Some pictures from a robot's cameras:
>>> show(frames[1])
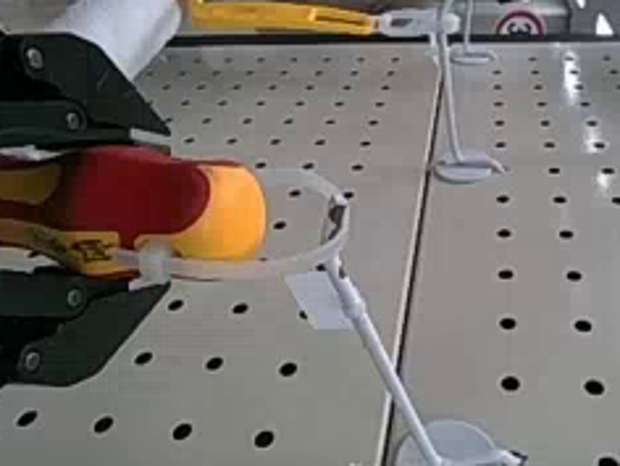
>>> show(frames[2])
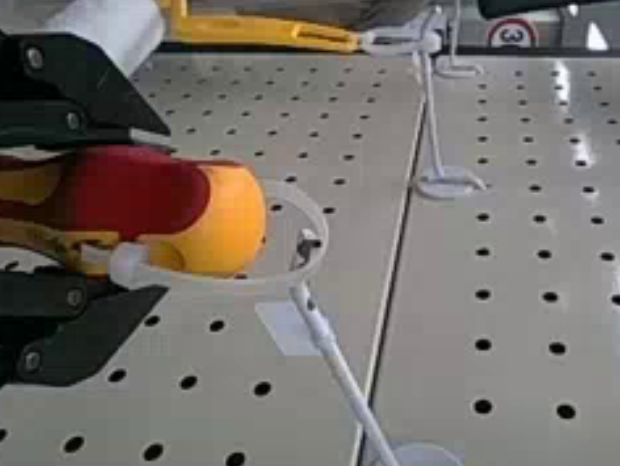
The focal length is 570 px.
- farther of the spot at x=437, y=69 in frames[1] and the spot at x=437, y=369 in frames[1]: spot at x=437, y=69 in frames[1]
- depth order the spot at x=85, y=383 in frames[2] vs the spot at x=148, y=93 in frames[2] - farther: spot at x=148, y=93 in frames[2]
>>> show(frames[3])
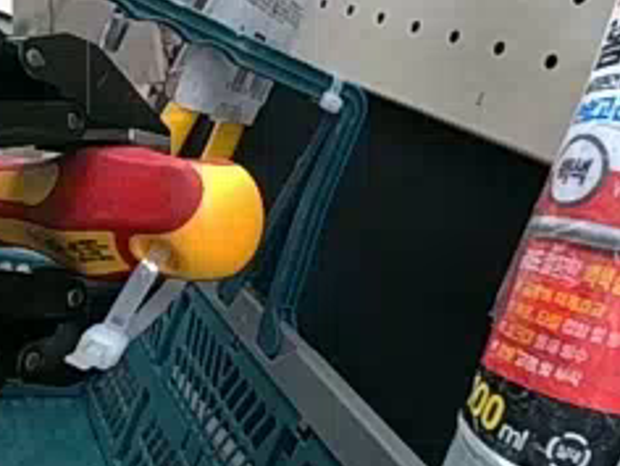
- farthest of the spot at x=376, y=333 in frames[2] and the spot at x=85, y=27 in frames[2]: spot at x=85, y=27 in frames[2]
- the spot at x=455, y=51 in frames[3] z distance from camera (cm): 27.2
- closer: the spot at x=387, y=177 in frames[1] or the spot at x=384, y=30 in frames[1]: spot at x=384, y=30 in frames[1]
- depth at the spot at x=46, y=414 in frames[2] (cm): 22.6
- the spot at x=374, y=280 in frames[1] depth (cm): 25.1
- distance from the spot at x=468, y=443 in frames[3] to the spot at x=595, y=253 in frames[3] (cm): 5.1
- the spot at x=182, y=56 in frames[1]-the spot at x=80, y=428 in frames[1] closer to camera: spot at x=80, y=428 in frames[1]
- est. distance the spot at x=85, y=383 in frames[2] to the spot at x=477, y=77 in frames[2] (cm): 34.5
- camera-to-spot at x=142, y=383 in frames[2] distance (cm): 23.1
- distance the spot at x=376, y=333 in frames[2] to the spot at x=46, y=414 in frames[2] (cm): 12.5
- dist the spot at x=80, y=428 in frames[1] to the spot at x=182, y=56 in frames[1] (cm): 38.4
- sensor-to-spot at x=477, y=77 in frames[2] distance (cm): 43.4
